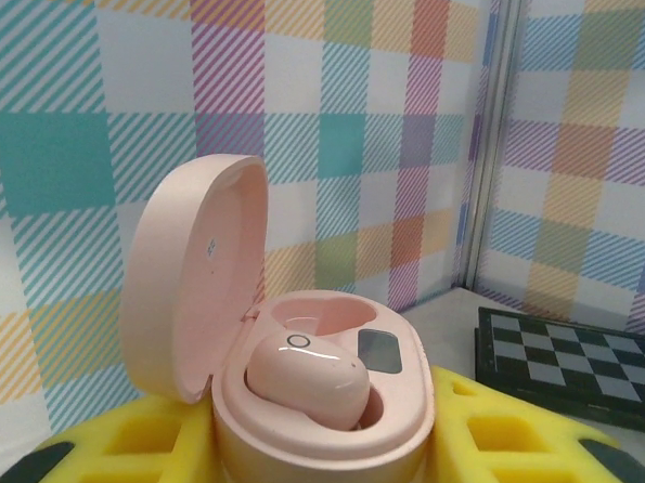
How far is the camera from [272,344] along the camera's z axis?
0.229ft

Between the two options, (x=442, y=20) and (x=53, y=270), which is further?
(x=442, y=20)

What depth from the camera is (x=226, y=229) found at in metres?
0.086

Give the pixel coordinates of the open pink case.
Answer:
(197,284)

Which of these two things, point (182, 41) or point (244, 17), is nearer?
point (182, 41)

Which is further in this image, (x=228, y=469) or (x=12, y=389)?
(x=12, y=389)

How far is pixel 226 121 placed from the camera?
0.471 metres

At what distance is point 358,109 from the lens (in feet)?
1.971

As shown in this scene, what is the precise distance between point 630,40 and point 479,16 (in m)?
0.234

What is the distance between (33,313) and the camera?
393 millimetres

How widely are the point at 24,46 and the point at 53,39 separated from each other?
2.3 centimetres

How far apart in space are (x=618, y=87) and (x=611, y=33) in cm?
8.6

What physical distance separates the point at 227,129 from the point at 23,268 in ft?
0.791

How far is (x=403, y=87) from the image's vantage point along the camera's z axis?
25.66 inches

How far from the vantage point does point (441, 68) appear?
0.702 meters

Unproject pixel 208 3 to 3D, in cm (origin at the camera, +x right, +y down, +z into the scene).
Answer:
(-11.5, -24.1, 42.4)

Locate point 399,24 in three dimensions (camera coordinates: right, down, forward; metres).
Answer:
(0.111, -0.315, 0.609)

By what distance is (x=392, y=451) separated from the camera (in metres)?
0.061
